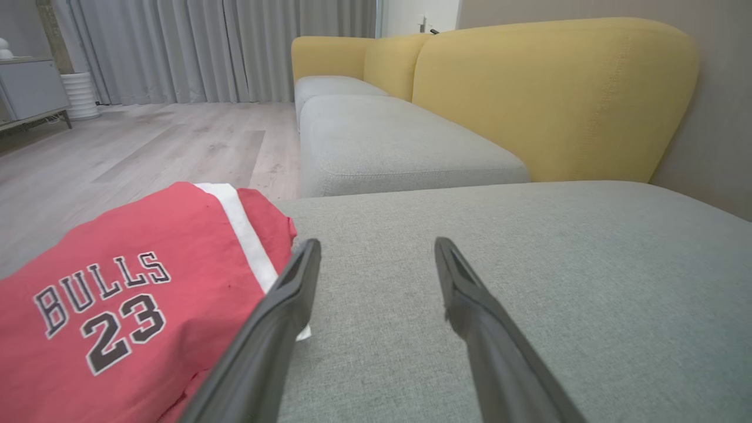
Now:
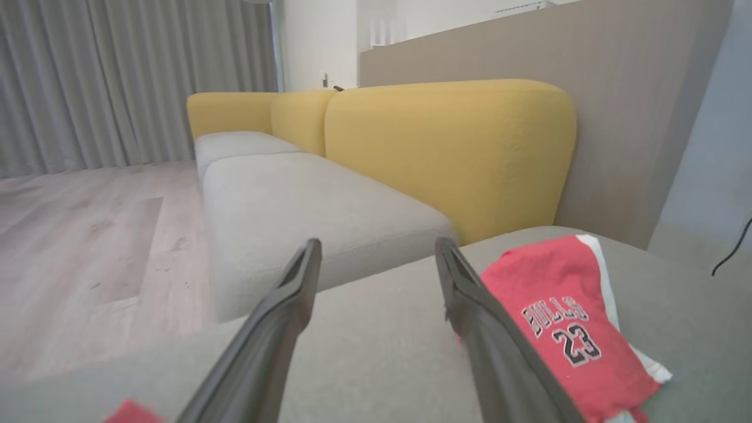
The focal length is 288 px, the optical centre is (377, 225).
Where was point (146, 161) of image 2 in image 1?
[253, 100]
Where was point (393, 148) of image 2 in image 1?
[480, 92]
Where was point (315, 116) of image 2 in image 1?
[407, 60]
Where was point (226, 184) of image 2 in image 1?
[320, 113]
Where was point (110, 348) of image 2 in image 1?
hidden
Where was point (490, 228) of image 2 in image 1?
[567, 178]
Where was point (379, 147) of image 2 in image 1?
[466, 91]
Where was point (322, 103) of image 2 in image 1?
[415, 48]
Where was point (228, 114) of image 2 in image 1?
[326, 58]
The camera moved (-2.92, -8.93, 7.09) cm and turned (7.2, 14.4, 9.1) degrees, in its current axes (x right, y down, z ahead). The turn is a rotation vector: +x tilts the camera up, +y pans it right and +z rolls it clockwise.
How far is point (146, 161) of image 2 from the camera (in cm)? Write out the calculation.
In image 1: (253, 100)
Lens distortion: small
With the camera's turn undone = (253, 100) rotated by (-7.2, -14.4, -9.1) degrees = (144, 154)
Disparity in y = 154 - 161 = -7 px, too small to triangulate
Estimated depth ≈ 280.7 cm
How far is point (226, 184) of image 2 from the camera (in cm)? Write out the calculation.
In image 1: (320, 113)
Lens distortion: small
With the camera's turn undone = (320, 113) rotated by (-7.2, -14.4, -9.1) degrees = (228, 161)
Disparity in y = 161 - 184 = -23 px
Pixels from centre = 161 - 225 = -64 px
Depth = (focal length × move down - pixels from centre × move ahead) / disparity = (288 × (-8.93) - (-64) × 7.09) / (-23) = (-2571.84 - (-453.76)) / (-23) = -2118.08 / (-23) = 92.1 cm
